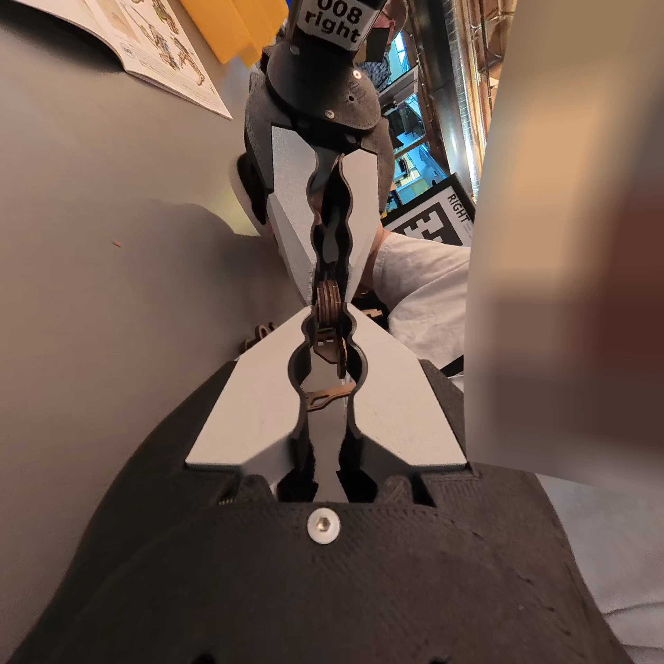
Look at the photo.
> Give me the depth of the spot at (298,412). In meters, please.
0.076 m
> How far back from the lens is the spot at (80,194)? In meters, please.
0.125 m
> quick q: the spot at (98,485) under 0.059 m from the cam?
nope
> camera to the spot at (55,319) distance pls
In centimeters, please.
9.9 cm
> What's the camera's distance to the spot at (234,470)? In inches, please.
2.5 in
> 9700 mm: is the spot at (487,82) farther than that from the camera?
nope
